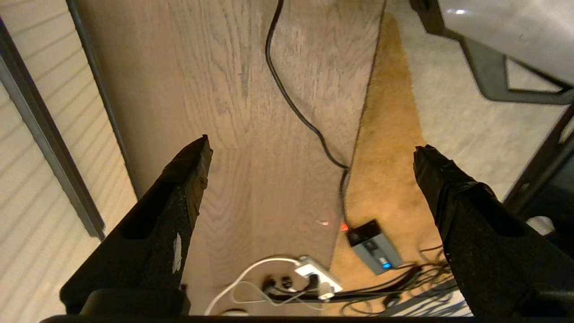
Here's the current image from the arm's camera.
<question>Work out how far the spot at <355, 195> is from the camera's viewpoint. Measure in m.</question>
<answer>roughly 0.75 meters</answer>
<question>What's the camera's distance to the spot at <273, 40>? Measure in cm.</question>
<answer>roughly 50 centimeters</answer>
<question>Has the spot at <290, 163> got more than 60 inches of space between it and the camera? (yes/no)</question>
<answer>no</answer>
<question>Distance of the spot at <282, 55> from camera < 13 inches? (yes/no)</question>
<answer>no</answer>
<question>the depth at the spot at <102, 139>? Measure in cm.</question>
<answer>roughly 41 centimeters</answer>
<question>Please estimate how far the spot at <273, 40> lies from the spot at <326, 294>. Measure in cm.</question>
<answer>roughly 77 centimeters</answer>
